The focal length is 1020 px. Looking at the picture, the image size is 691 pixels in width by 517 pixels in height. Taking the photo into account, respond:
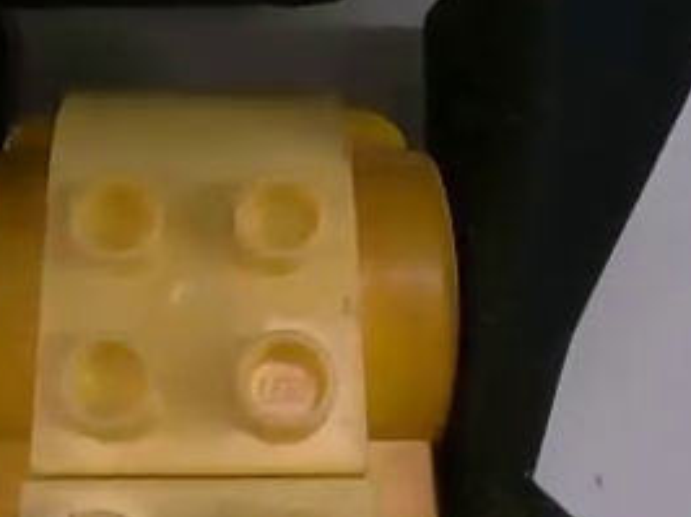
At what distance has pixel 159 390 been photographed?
9.1 cm

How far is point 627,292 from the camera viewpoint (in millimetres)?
149

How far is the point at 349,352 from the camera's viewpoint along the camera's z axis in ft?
0.316

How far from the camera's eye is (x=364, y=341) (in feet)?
0.334

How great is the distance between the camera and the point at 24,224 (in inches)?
3.98

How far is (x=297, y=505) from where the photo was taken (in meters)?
0.089

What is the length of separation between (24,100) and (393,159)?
6.5 centimetres

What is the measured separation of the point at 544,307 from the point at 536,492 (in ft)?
0.058

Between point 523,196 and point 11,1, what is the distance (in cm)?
7.9

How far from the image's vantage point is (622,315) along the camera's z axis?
14.8cm

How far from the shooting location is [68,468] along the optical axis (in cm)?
8.8

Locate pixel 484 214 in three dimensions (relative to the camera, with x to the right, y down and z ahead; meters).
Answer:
(0.014, -0.005, 0.105)

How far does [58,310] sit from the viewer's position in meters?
0.093

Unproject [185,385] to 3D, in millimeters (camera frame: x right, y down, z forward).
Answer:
(-15, 11, 92)

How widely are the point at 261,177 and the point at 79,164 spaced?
0.018m

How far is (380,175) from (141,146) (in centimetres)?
2.6

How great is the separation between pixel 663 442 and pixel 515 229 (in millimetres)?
58

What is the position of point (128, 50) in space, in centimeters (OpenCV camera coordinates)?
(-3.4, -3.2, 15.3)
